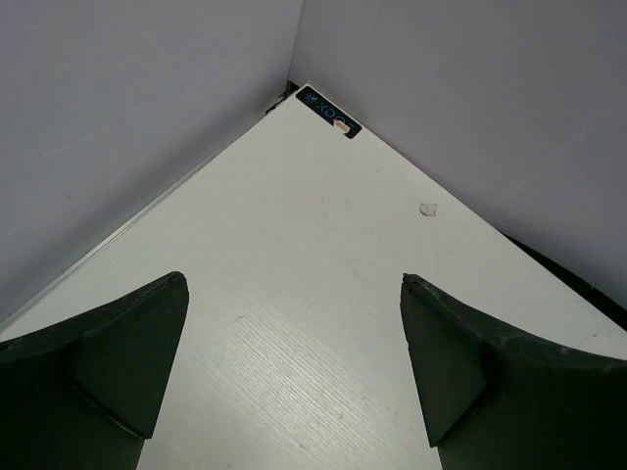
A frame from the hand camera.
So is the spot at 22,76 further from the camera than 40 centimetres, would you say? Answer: No
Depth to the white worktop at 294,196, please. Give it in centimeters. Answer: 51.6
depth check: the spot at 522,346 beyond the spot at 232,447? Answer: No
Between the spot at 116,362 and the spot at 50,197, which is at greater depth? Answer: spot at 50,197
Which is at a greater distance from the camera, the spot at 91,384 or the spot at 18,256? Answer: spot at 18,256
